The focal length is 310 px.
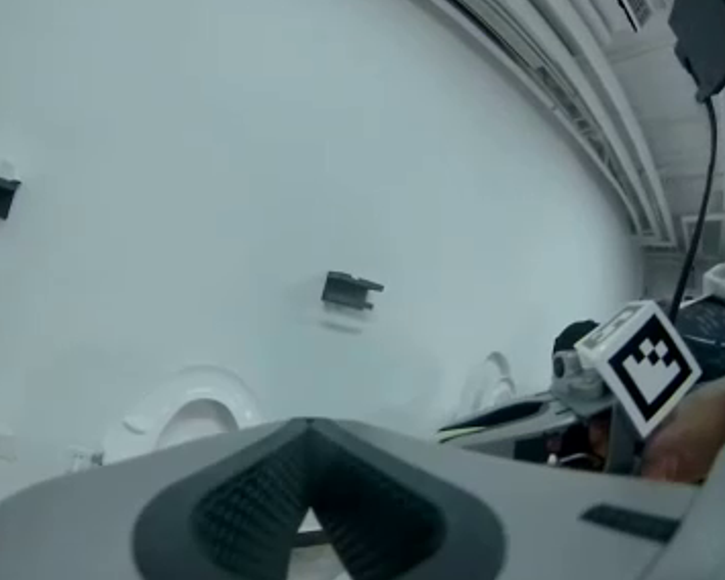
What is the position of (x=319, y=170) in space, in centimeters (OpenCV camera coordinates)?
(-13.7, -40.2, 97.7)

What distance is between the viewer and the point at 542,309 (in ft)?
6.12

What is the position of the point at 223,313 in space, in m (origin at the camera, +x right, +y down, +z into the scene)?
(-0.406, 0.074, 0.844)

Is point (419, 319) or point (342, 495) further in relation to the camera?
point (419, 319)

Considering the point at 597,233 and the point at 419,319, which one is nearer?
the point at 419,319

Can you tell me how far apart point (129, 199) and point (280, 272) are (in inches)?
19.52

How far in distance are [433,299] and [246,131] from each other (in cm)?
96.6

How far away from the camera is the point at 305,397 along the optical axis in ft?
3.33

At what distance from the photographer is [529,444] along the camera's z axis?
0.19 m

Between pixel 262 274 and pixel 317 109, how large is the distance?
0.60 metres

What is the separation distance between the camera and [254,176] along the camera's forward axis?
0.86 m

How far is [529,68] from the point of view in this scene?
5.325 ft

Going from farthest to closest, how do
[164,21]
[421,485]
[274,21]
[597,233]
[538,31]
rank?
[597,233], [538,31], [274,21], [164,21], [421,485]

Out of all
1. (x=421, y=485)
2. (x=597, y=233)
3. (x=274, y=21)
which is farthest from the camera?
(x=597, y=233)

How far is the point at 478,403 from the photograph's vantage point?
101.1 cm

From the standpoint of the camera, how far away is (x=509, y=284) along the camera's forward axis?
64.02 inches

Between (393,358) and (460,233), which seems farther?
(460,233)

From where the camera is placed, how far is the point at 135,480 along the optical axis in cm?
5.7

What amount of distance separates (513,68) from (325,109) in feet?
4.30

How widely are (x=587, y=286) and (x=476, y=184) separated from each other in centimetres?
166.6

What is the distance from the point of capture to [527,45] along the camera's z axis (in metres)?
1.42

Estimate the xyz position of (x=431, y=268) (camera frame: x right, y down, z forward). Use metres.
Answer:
(0.291, -0.088, 1.289)

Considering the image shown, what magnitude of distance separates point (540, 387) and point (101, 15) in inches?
112.00
